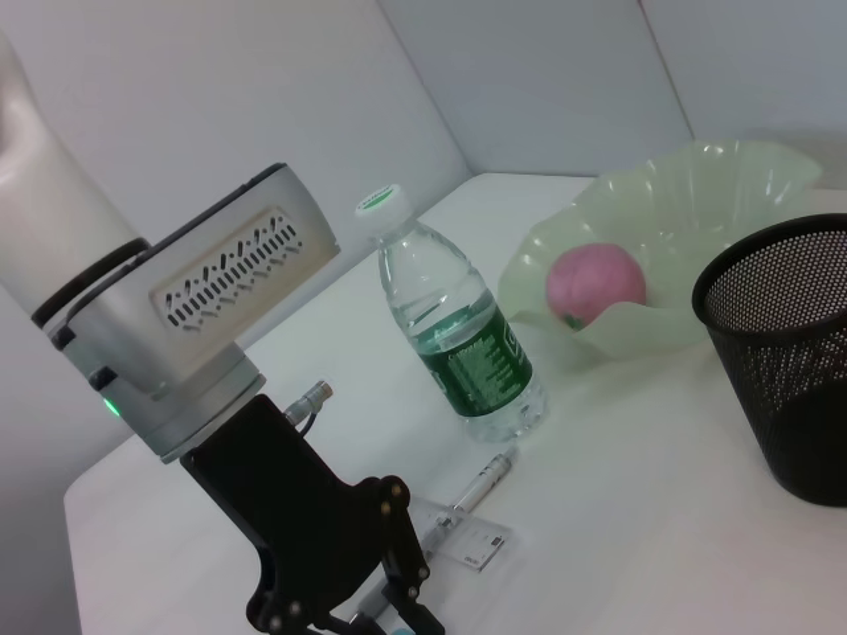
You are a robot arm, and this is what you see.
From the camera's view, the space between the bottle at pixel <457, 331> and the peach lies on which side of the peach, right or left?
1) right
2) left
=> 2)
With a barrier placed midway between the peach and the bottle at pixel <457, 331>, which side of it in the image, right or left, would the arm reach to grab the peach?
1) right
2) left
=> 1)
If the photo were rotated 360 degrees, which side would the green fruit plate at pixel <715, 184> end up on, right or left?
1) left
2) right
=> 2)
